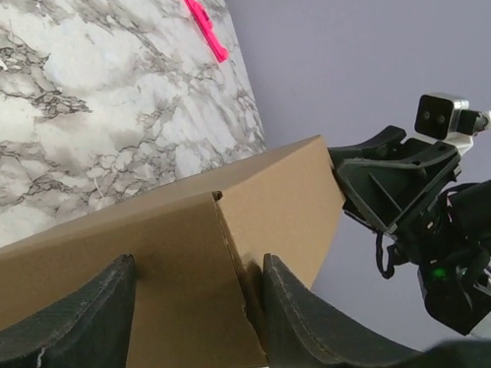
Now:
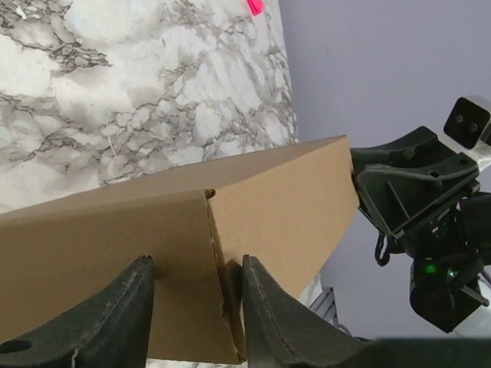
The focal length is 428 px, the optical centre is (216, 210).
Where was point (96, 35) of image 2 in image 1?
[75, 84]
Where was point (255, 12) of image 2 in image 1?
[220, 59]
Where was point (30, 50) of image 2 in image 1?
[12, 99]
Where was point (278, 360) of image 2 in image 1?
on the gripper
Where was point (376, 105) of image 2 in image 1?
[345, 136]
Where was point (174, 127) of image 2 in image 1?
[157, 168]
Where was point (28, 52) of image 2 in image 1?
[11, 100]
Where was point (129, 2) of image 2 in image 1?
[103, 53]
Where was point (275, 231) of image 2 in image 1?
[279, 231]
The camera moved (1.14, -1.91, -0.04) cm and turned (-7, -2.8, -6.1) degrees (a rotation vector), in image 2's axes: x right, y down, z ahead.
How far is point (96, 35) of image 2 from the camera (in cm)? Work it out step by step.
Match in image 1: (75, 84)
Lens distortion: small
Without the rotation = (75, 84) rotated by (7, 2.8, 6.1) degrees = (109, 13)
Shift in y = 13 - 35 = -22 px
Pixels from centre = 13 - 210 = -197 px
Depth = (focal length * move down - pixels from centre * move ahead) / shift = (428 * (-1.91) - (-197) * (-0.04)) / (-22) = (-817.48 - 7.88) / (-22) = -825.36 / (-22) = 37.5 cm
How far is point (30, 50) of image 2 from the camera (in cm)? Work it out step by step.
Match in image 1: (12, 99)
Lens distortion: small
Without the rotation = (12, 99) rotated by (7, 2.8, 6.1) degrees = (45, 23)
Shift in y = 23 - 50 = -27 px
Pixels from centre = 23 - 210 = -187 px
Depth = (focal length * move down - pixels from centre * move ahead) / shift = (428 * (-1.91) - (-187) * (-0.04)) / (-27) = (-817.48 - 7.48) / (-27) = -824.96 / (-27) = 30.6 cm
